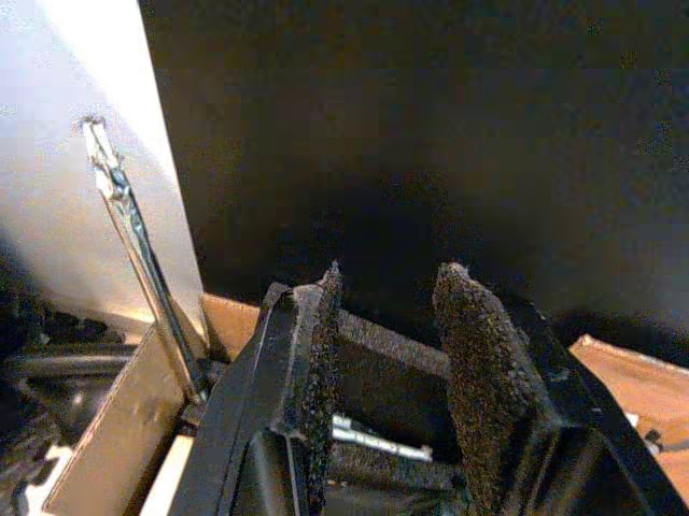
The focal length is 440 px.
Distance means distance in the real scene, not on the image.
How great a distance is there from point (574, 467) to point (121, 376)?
0.39 meters

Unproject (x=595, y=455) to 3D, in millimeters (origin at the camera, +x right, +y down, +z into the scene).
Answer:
(35, 28, 60)

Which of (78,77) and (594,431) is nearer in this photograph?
(594,431)

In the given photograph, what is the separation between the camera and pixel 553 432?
61 millimetres

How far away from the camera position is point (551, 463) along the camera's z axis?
0.209 ft

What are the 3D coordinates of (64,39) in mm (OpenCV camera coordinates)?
(-219, -167, 342)

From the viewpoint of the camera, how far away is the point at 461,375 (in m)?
0.09

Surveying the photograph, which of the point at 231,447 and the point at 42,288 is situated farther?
the point at 42,288

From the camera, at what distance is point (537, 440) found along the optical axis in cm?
6.3

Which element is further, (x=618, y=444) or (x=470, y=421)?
(x=470, y=421)

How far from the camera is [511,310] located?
78 millimetres

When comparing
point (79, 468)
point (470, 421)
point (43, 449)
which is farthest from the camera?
point (43, 449)

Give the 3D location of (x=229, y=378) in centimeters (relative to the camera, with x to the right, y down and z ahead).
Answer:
(-1.9, 2.1, 7.2)

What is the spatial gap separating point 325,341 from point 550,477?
4.3 cm

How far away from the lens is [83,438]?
341mm

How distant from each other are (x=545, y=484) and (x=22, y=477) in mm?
817

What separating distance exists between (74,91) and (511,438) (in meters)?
0.44

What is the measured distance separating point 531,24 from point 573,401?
0.16 m

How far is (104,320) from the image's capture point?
82.8 centimetres

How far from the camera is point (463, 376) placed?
0.294 feet

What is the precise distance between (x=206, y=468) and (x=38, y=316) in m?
0.94

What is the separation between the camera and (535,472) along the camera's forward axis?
0.216 feet

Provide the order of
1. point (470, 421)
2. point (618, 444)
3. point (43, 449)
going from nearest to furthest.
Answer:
point (618, 444) < point (470, 421) < point (43, 449)
